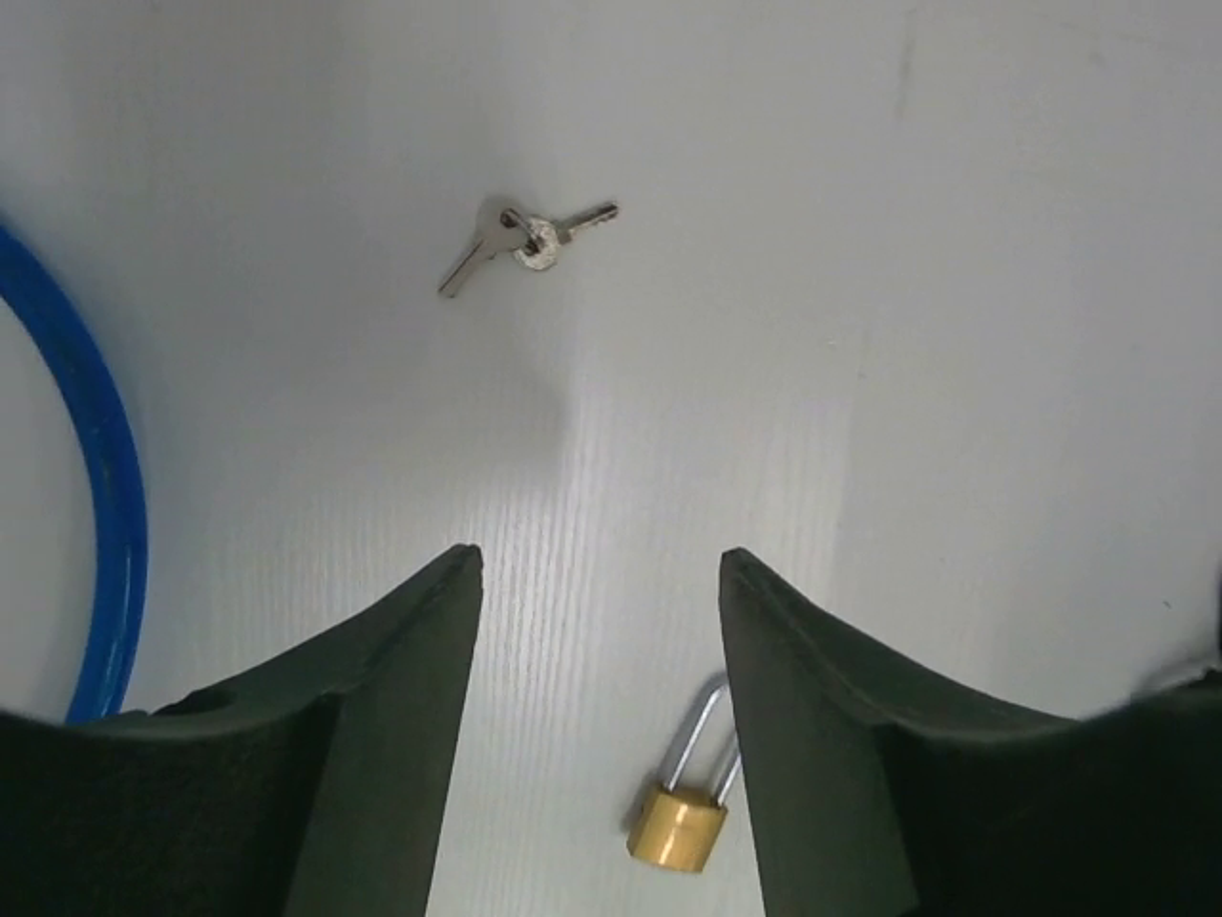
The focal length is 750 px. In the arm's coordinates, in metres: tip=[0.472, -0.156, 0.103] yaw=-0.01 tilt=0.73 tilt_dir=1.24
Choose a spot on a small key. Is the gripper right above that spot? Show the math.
Small key: pixel (503, 230)
Going straight down, the gripper lands at: (524, 475)
Error right in the image: about -0.006 m
Error up in the image: about 0.073 m
Image right, in the arm's axes = (cos(yaw), sin(yaw)) = (cos(-0.01), sin(-0.01)) = (1.000, -0.010)
Image up, in the arm's axes = (-sin(yaw), cos(yaw)) = (0.010, 1.000)
Move = error right * image right + error up * image up = -0.006 * (1.000, -0.010) + 0.073 * (0.010, 1.000) = (-0.005, 0.073) m
New position = tip + move = (0.472, -0.156) + (-0.005, 0.073) = (0.467, -0.083) m
Length of the move = sqrt((-0.005)^2 + 0.073^2) = 0.073 m
Lined up (within 0.02 m)? 0.073 >= 0.02, so no
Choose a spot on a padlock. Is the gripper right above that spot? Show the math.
Padlock: pixel (676, 830)
Going straight down, the gripper lands at: (524, 475)
Error right in the image: about 0.049 m
Error up in the image: about -0.130 m
Image right, in the arm's axes = (cos(yaw), sin(yaw)) = (cos(-0.01), sin(-0.01)) = (1.000, -0.010)
Image up, in the arm's axes = (-sin(yaw), cos(yaw)) = (0.010, 1.000)
Move = error right * image right + error up * image up = 0.049 * (1.000, -0.010) + (-0.130) * (0.010, 1.000) = (0.048, -0.130) m
New position = tip + move = (0.472, -0.156) + (0.048, -0.130) = (0.520, -0.286) m
Length of the move = sqrt(0.048^2 + (-0.130)^2) = 0.139 m
Lined up (within 0.02 m)? 0.139 >= 0.02, so no
